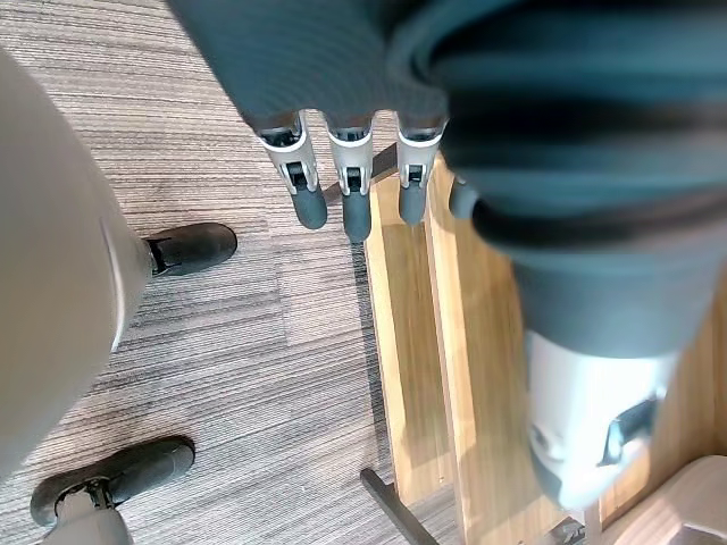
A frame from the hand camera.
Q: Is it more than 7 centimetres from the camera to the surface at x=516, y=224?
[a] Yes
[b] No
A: b
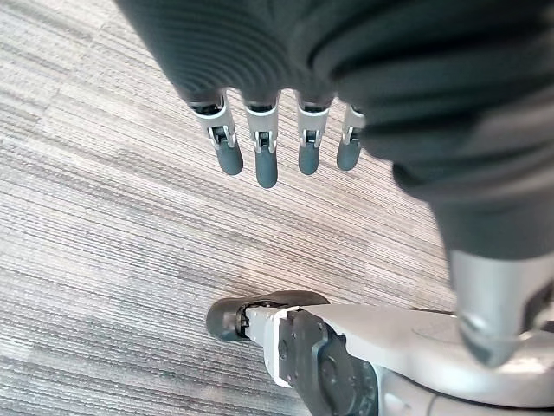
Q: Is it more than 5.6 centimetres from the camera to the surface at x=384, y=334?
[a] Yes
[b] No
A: a
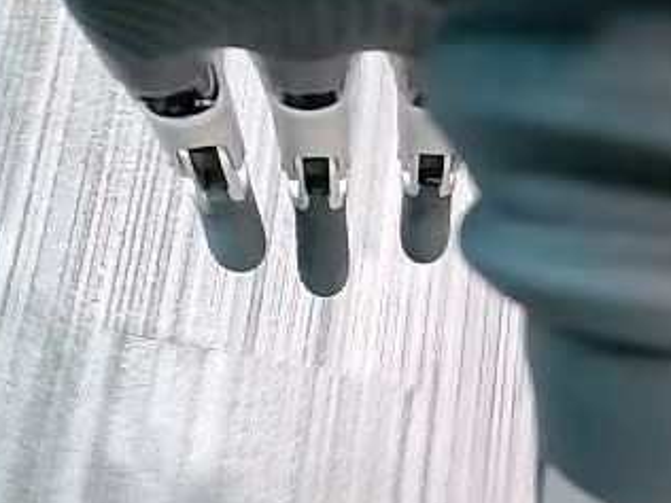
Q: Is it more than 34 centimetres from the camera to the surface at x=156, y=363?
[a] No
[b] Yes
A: b
